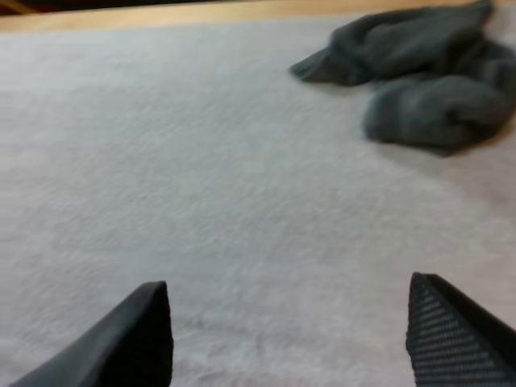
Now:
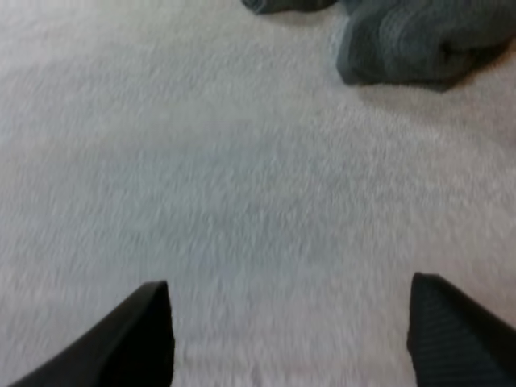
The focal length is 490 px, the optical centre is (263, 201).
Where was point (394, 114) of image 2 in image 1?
[403, 166]
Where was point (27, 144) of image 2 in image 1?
[86, 142]
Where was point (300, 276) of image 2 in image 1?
[310, 272]
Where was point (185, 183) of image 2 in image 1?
[221, 190]
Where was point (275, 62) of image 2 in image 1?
[311, 116]
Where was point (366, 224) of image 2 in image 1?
[370, 241]
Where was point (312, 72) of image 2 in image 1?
[341, 128]
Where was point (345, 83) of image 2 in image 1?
[366, 139]
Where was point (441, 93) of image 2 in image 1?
[443, 158]
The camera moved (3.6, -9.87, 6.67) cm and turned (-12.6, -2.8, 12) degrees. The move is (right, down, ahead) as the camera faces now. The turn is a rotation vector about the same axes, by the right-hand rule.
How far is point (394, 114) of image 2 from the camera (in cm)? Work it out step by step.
Same point in image 1: (403, 166)
Lens distortion: small
Without the rotation = (403, 166) rotated by (12.6, 2.8, -12) degrees = (414, 20)
Disparity in y = 20 - 114 = -94 px
Pixels from centre = 20 - 201 = -181 px
Depth = (focal length · move down - pixels from centre · move ahead) / disparity = (490 · (-9.87) - (-181) · 6.67) / (-94) = (-4836.3 - (-1207.27)) / (-94) = -3629.03 / (-94) = 38.6 cm
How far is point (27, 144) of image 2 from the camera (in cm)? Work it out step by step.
Same point in image 1: (86, 142)
Lens distortion: small
Without the rotation = (86, 142) rotated by (12.6, 2.8, -12) degrees = (86, 68)
Disparity in y = 68 - 144 = -76 px
Pixels from centre = 68 - 201 = -133 px
Depth = (focal length · move down - pixels from centre · move ahead) / disparity = (490 · (-9.87) - (-133) · 6.67) / (-76) = (-4836.3 - (-887.11)) / (-76) = -3949.19 / (-76) = 52.0 cm
